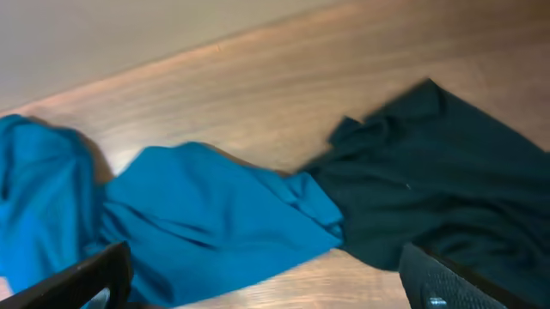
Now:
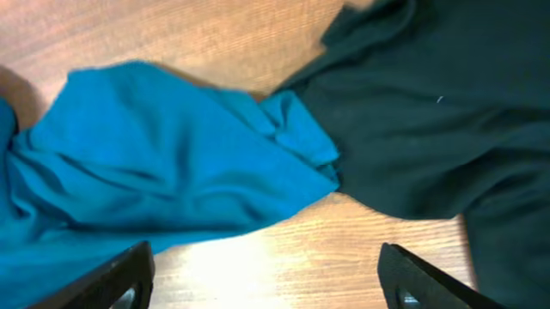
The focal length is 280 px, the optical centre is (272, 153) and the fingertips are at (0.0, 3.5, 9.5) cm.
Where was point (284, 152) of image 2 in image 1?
[302, 216]
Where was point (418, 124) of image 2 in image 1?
[395, 202]
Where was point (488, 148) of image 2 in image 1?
[439, 222]
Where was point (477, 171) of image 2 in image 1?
[434, 237]
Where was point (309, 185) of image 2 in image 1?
[319, 241]
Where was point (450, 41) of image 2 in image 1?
[413, 149]
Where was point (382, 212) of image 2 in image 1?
[371, 265]
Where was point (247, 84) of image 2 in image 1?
[275, 165]
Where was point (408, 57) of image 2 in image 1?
[386, 158]
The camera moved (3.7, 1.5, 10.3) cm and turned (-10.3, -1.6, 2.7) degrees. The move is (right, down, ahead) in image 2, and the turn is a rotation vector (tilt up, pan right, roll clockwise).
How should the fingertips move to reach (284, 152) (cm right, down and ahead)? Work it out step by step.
Same point in image 1: (302, 216)
Lens distortion: small
Without the rotation = (302, 216) rotated by (10.3, 1.6, -2.7) degrees = (311, 163)
Shift in x = 311 − 284 = 27 px
Pixels from centre = 311 − 272 = 39 px
Depth = (focal length × move right − pixels from centre × move ahead) ÷ shift = (280 × 3.7 − 39 × 10.3) ÷ 27 = (1036 − 401.7) ÷ 27 = 634.3 ÷ 27 = 23.5 cm
Right of the camera = (x − centre x) × depth ÷ focal length = (284 − 272) × 23.5 ÷ 280 = 1.0 cm
Down from the camera = (y − centre y) × depth ÷ focal length = (152 − 153) × 23.5 ÷ 280 = -0.1 cm
Offset = (right, down, depth) − fingertips = (1.0, -0.1, 23.5) − (0.0, 3.5, 9.5) = (1.0, -3.6, 14.0) cm
Between the fingers? no
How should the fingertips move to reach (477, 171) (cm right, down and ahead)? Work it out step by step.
Same point in image 1: (434, 237)
Lens distortion: small
Without the rotation = (434, 237) rotated by (10.3, 1.6, -2.7) degrees = (441, 178)
Shift in x = 441 − 477 = -36 px
Pixels from centre = 441 − 272 = 169 px
Depth = (focal length × move right − pixels from centre × move ahead) ÷ shift = (280 × 3.7 − 169 × 10.3) ÷ (-36) = (1036 − 1740.7) ÷ (-36) = -704.7 ÷ (-36) = 19.6 cm
Right of the camera ≈ 14.5 cm
Down from the camera ≈ 1.2 cm
Offset = (right, down, depth) − fingertips = (14.5, 1.2, 19.6) − (0.0, 3.5, 9.5) = (14.5, -2.3, 10.1) cm
Between the fingers? no
